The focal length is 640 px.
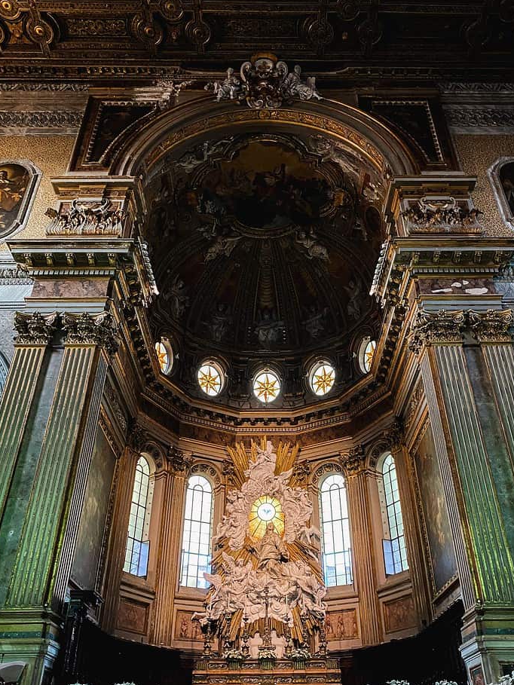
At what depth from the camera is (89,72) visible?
2035 cm

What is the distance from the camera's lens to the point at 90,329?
1456 centimetres

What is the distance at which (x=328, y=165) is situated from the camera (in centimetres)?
2090

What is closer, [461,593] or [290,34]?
[461,593]

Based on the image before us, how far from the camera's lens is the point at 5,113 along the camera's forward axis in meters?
19.4

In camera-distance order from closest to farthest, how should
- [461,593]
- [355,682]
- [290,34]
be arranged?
[461,593], [355,682], [290,34]

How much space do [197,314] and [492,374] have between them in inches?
520

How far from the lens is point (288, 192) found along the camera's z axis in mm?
22840

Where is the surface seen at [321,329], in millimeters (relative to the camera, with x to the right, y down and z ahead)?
(2548, -503, 25096)

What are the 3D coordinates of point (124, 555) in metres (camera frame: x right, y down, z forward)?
(-3.80, 6.14, 18.23)

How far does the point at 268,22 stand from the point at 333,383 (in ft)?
40.8

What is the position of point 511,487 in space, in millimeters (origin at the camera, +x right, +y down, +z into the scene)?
(5048, 2887, 12457)

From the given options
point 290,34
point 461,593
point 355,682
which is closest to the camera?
point 461,593

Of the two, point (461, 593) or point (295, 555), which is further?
point (295, 555)

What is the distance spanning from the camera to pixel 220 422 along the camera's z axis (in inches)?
914

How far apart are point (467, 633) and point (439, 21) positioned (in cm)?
1732

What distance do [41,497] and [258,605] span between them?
295 inches

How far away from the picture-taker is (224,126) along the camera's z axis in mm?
19974

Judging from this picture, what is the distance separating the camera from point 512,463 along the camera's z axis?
1272 cm

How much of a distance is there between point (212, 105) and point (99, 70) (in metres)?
3.92

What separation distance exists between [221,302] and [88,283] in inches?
399

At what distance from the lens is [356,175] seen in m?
20.1
